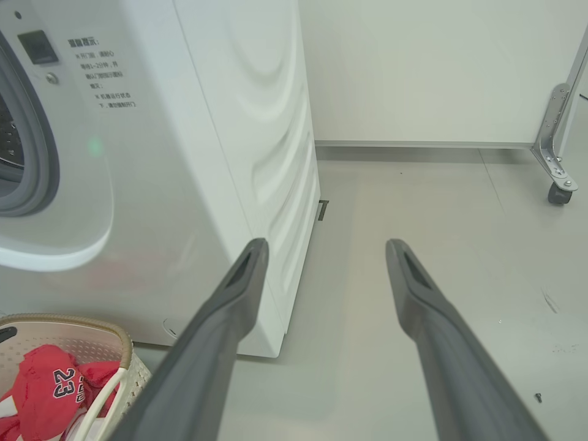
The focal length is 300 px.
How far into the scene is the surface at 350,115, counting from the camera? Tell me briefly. That's 82.2 centimeters.
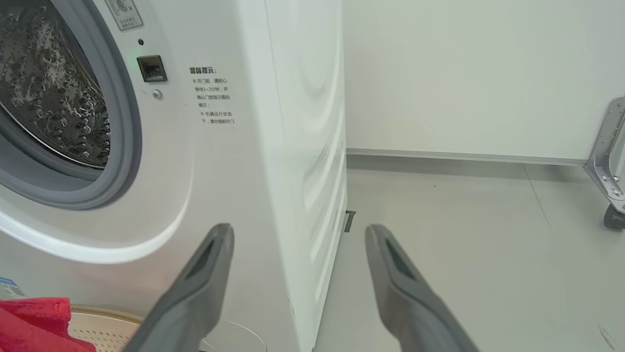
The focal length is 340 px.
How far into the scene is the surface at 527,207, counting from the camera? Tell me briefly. That's 83.2 centimeters.
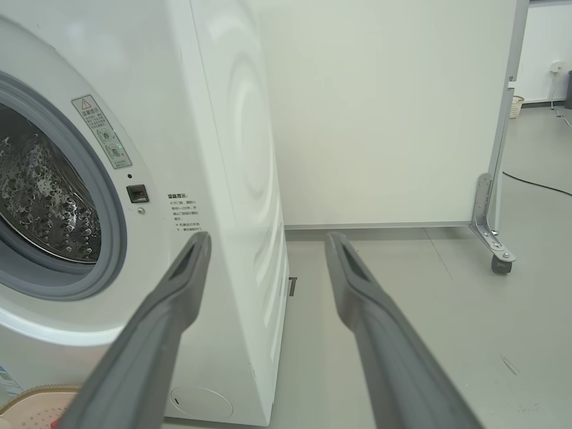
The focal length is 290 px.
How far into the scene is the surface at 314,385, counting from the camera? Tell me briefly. That's 57.7 centimeters.
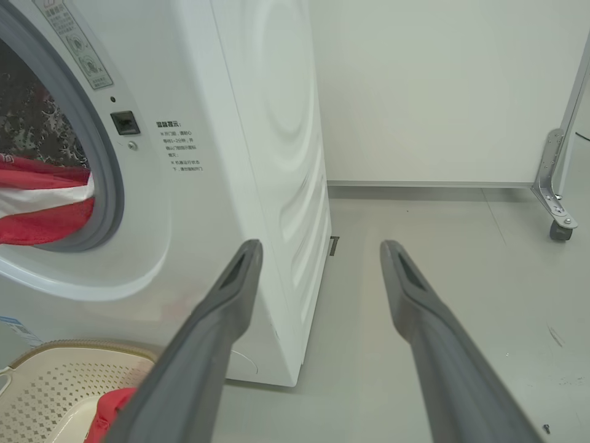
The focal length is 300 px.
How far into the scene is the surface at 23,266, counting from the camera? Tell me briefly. That's 46.4 centimeters.
